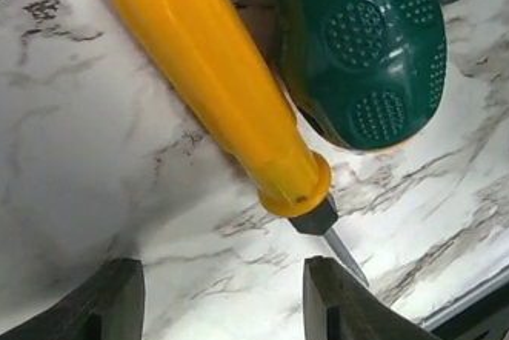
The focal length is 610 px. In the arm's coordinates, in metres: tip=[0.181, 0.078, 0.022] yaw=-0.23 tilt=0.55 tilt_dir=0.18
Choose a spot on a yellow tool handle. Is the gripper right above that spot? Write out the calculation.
Yellow tool handle: at (172, 2)
Where the gripper would land: (194, 237)
Offset right in the image ≈ -0.007 m
Offset up in the image ≈ 0.069 m
Image right, in the arm's axes = (cos(yaw), sin(yaw)) = (cos(-0.23), sin(-0.23)) = (0.974, -0.228)
Image up, in the arm's axes = (-sin(yaw), cos(yaw)) = (0.228, 0.974)
Move = offset right · image right + offset up · image up = -0.007 · (0.974, -0.228) + 0.069 · (0.228, 0.974) = (0.009, 0.069) m
New position = tip + move = (0.181, 0.078) + (0.009, 0.069) = (0.190, 0.147) m
Distance to move = √(0.009² + 0.069²) = 0.070 m
Lined up (within 0.02 m)? 0.070 ≥ 0.02, so no
